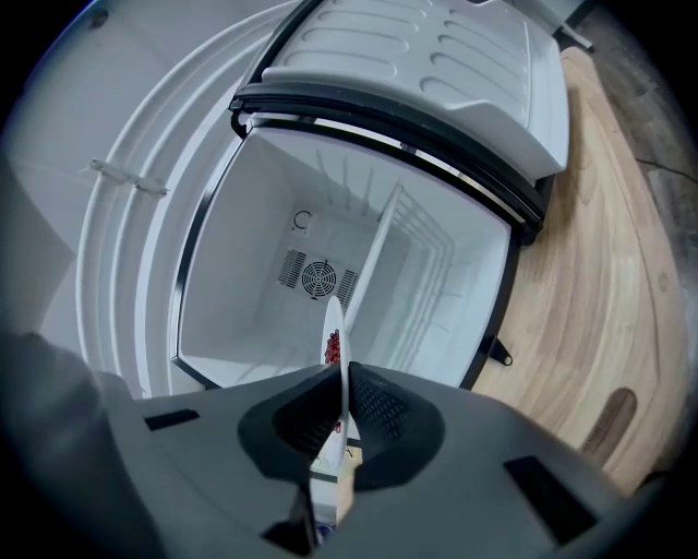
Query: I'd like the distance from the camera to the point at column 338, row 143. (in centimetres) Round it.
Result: about 18 cm
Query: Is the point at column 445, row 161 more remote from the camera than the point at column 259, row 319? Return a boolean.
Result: false
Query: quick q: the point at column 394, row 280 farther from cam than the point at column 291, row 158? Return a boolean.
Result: true
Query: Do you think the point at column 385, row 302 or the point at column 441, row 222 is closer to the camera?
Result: the point at column 441, row 222
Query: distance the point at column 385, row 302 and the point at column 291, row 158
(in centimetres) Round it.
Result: about 36 cm
